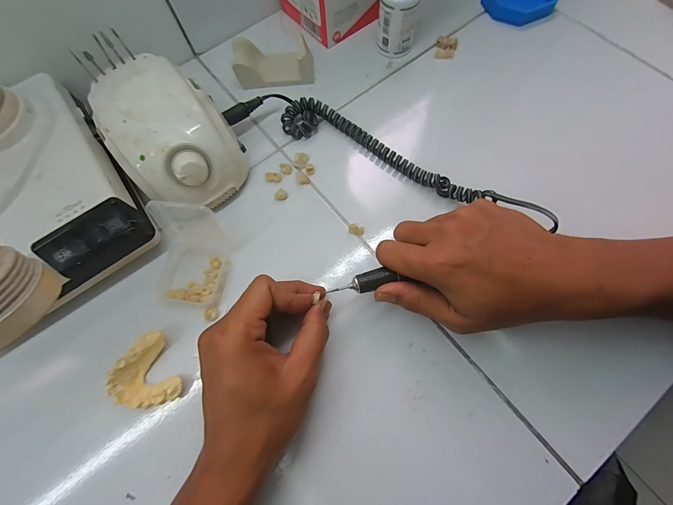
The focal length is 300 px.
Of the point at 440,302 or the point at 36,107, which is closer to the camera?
the point at 440,302

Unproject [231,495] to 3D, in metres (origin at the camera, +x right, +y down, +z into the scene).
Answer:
(-0.065, 0.149, 0.182)

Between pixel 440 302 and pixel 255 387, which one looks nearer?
pixel 255 387

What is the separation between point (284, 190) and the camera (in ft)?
1.039

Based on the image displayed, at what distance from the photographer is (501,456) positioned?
23.2 cm

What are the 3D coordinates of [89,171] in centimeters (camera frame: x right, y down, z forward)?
(-21.5, -7.1, 25.8)

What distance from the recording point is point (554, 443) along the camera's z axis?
0.235 metres

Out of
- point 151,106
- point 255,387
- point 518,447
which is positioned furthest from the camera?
point 151,106

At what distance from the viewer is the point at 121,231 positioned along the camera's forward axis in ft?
0.832

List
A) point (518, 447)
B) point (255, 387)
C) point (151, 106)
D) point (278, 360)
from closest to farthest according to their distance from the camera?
point (255, 387) < point (278, 360) < point (518, 447) < point (151, 106)

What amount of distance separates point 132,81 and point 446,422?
0.401 m

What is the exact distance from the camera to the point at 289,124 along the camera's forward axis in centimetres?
33.6

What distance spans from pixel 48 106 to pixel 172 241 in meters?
0.171

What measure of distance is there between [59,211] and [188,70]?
0.811ft

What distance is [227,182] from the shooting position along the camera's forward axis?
29.4 centimetres

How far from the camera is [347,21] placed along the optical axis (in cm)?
37.0

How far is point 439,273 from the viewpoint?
0.208 m

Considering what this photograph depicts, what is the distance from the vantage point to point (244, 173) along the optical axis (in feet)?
1.030

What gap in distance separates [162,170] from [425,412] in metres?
0.307

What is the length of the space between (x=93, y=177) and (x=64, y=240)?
2.31 inches

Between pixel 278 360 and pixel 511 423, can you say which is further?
pixel 511 423

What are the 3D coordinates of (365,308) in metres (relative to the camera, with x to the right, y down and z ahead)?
(0.026, 0.052, 0.273)

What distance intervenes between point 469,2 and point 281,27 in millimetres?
265
